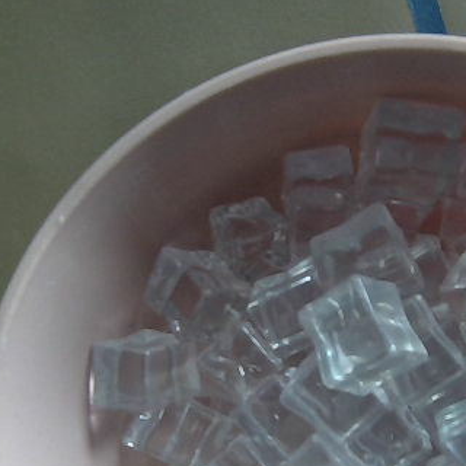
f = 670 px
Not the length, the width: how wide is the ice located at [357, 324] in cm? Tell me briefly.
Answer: A gripper closing on the ice located at [357, 324] needs an opening of about 2.6 cm.
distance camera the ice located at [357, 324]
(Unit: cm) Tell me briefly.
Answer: The distance from the camera to the ice located at [357, 324] is 17.1 cm.
